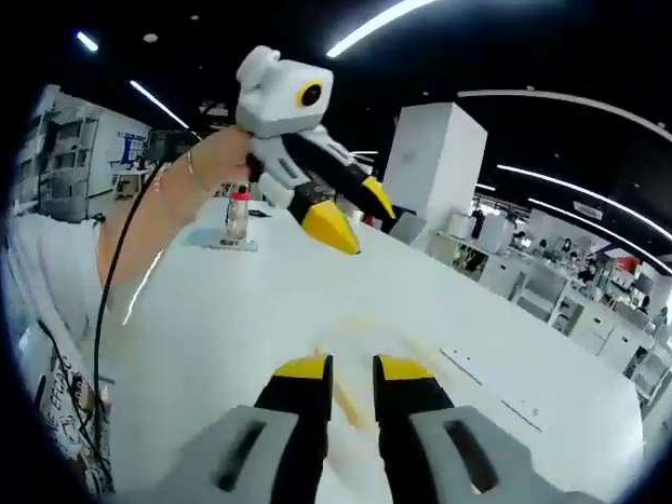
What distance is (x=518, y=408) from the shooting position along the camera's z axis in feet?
0.719

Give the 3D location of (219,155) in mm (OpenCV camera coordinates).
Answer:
(-110, -90, 181)

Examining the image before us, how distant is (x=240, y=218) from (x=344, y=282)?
0.410m

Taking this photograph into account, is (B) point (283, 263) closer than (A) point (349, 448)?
No

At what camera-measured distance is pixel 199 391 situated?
0.659ft

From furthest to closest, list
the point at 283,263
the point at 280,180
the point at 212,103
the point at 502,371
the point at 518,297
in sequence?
the point at 212,103 > the point at 518,297 > the point at 283,263 > the point at 502,371 > the point at 280,180

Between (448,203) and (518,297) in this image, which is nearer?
(518,297)

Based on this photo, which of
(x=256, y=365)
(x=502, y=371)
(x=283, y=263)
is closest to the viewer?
(x=256, y=365)

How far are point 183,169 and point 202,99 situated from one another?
21.573 feet

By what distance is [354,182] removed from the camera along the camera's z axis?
0.201 meters

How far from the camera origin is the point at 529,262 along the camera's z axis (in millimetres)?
1533

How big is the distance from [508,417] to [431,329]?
0.874 feet

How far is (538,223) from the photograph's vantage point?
3.928 m

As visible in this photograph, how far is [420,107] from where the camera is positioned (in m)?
2.843

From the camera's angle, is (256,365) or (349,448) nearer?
(349,448)

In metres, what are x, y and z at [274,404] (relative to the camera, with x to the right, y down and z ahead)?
(-0.023, 0.055, 0.067)

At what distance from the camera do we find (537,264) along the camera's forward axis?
1.449 metres

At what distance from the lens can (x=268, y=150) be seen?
0.175 meters

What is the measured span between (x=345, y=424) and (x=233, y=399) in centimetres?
13.5

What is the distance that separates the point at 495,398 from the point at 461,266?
4.172m

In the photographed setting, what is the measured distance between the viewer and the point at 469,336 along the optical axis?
439mm

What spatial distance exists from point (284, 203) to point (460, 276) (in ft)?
3.056

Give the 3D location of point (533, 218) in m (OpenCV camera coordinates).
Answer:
(4.891, -0.881, 4.073)
